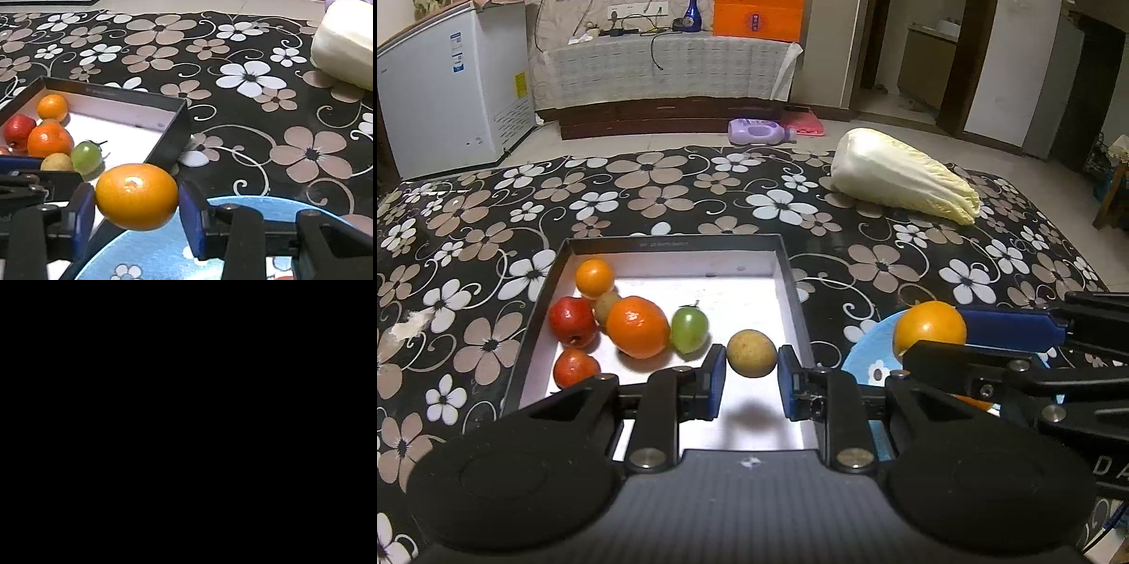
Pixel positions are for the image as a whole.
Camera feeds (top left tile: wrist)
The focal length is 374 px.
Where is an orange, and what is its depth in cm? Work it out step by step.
Position in the image: (135, 203)
Edge pixels: (136, 163), (136, 231)
Span in pixels = 231 - 163 = 68 px
Actual span ≈ 2.8 cm
Distance from the camera = focal length * actual span / span in pixels = 374 * 2.8 / 68 = 15.4 cm
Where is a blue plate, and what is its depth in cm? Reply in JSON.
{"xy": [158, 268], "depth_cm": 22.3}
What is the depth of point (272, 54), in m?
0.425
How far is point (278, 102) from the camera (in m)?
0.354
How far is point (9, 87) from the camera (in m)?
0.477
